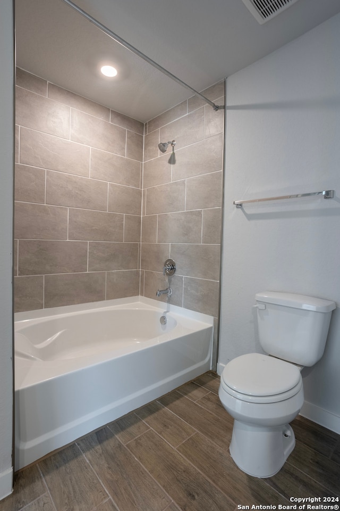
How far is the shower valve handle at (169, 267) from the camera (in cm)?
250.8
